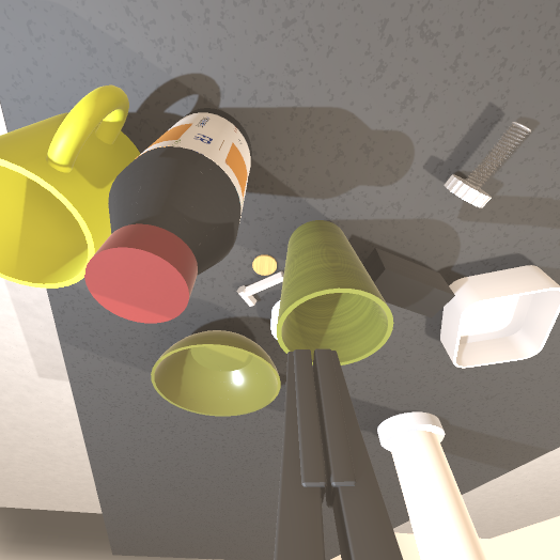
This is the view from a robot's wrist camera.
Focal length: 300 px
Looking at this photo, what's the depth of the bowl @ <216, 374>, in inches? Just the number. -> 13.6
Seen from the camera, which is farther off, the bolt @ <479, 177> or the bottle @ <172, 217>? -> bolt
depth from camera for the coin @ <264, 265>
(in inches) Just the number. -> 10.0
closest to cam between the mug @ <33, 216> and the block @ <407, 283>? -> mug
